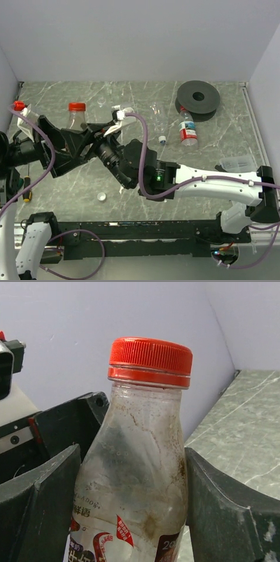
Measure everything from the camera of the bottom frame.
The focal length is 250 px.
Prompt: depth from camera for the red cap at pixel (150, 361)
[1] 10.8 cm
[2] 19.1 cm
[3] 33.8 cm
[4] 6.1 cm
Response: 1

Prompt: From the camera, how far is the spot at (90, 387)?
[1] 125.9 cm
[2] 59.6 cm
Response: 2

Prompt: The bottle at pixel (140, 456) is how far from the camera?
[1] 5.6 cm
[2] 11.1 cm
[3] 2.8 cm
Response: 2

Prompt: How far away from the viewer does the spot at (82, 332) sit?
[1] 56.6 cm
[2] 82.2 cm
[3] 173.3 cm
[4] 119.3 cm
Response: 1

